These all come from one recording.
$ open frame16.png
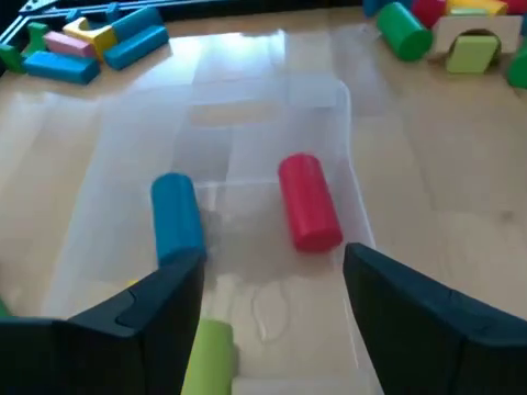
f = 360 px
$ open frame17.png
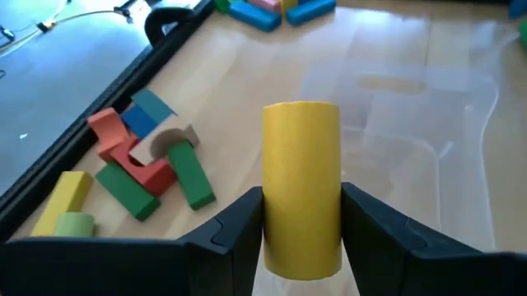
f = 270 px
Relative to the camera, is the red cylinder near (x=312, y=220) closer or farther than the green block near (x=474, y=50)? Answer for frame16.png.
Closer.

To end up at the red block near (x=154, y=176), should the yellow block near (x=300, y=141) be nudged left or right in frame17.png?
Left.

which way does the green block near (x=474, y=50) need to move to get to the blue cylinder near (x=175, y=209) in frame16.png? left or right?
Left.

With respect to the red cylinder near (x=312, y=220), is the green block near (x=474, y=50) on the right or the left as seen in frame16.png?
Right.

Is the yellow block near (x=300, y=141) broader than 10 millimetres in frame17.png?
Yes.

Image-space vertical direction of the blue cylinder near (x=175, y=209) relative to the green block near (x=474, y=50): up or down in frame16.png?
Down.

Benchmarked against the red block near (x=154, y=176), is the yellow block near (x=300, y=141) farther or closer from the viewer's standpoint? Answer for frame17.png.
Closer.

